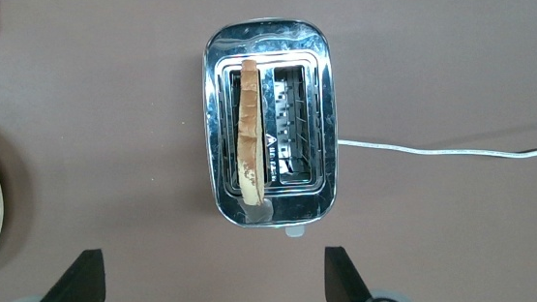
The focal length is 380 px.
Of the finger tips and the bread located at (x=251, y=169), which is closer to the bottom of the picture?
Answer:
the finger tips
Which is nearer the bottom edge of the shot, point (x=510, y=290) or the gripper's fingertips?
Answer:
point (x=510, y=290)
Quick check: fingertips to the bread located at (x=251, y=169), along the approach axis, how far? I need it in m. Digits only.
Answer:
0.193
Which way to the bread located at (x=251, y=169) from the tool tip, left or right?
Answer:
right
